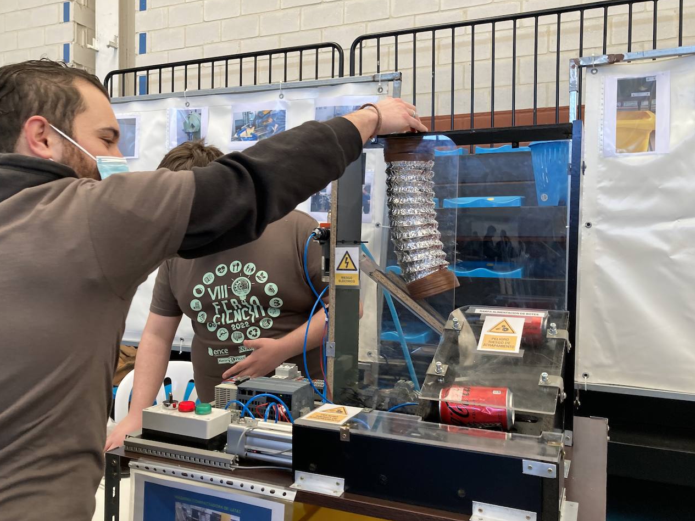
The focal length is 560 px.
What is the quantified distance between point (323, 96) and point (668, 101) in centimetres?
140

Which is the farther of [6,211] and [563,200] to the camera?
[563,200]

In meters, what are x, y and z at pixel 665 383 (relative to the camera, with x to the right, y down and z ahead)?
(1.18, 0.46, 2.08)

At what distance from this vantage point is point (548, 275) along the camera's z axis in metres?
1.12

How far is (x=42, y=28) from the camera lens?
433cm

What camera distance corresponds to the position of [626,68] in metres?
2.11

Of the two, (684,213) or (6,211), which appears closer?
(6,211)

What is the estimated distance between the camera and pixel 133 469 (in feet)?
3.13

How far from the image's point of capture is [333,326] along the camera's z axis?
1.20 m

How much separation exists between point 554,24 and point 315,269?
2221 millimetres

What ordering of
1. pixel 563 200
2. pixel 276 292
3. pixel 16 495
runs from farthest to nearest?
pixel 276 292 → pixel 563 200 → pixel 16 495

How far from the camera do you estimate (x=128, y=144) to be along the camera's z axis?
3.00m

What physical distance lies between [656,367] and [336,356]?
149 cm

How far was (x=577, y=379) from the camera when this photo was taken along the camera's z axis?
6.97 feet

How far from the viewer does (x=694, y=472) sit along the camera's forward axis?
1978 mm

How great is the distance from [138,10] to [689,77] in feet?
12.0

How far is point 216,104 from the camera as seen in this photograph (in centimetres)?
278

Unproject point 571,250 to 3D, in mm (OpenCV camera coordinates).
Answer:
(415, -19, 1040)

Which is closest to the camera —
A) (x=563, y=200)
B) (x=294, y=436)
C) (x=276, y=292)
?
(x=294, y=436)

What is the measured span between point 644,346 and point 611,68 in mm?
1062

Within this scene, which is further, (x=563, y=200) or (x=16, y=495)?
(x=563, y=200)

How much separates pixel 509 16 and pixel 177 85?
8.28 ft

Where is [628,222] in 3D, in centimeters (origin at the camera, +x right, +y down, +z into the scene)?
(108, -15, 215)
